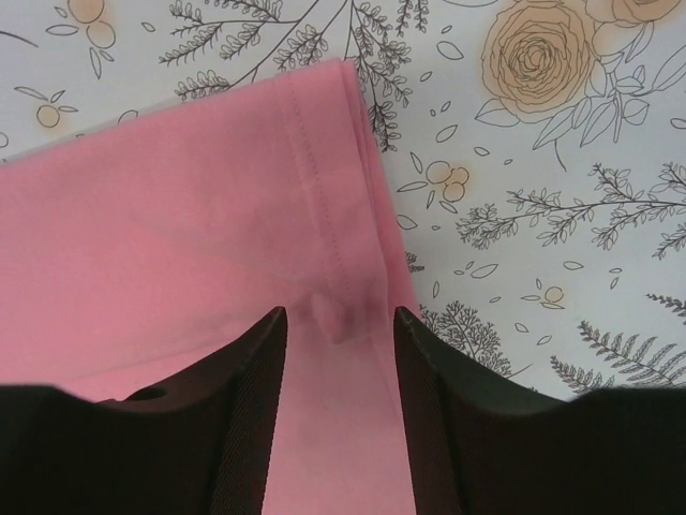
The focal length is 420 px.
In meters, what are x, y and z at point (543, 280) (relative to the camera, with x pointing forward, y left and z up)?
(0.172, -0.082, -0.007)

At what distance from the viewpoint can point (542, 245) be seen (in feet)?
0.548

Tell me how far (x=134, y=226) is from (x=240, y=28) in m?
0.086

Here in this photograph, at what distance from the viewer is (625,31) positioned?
0.466 ft

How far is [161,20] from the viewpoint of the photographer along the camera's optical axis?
0.473 feet

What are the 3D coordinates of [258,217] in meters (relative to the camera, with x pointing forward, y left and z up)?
(0.166, 0.033, 0.018)

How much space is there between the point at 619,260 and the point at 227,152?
160 mm

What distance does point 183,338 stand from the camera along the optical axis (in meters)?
0.184

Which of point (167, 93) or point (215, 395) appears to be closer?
point (215, 395)

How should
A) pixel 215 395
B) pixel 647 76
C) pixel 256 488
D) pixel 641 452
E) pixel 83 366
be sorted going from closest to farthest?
pixel 641 452 → pixel 215 395 → pixel 256 488 → pixel 647 76 → pixel 83 366

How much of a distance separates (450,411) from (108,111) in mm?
157

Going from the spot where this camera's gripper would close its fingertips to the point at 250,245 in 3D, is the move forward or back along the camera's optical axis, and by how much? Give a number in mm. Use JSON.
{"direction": "forward", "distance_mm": 21}

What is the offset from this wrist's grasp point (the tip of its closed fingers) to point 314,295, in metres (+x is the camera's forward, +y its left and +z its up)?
(0.027, 0.011, 0.005)

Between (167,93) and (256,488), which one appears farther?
(167,93)

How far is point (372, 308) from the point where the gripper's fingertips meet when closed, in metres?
0.031

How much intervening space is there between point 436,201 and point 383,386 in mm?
86

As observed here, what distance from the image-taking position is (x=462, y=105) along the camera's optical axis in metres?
0.151

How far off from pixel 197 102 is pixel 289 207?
0.050m

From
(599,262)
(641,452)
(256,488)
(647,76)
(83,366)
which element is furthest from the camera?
(83,366)

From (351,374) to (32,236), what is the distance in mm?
145

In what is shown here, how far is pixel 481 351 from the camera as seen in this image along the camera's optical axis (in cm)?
18.3

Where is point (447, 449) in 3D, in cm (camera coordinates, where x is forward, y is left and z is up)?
(7.2, -1.8, -3.2)

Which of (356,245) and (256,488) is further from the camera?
(356,245)

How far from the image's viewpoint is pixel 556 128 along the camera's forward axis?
153mm

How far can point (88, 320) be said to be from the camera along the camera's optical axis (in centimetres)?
18.3

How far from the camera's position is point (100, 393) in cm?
19.5

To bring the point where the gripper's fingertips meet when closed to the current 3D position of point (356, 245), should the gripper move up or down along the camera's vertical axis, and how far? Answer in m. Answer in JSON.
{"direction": "up", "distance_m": 0.026}
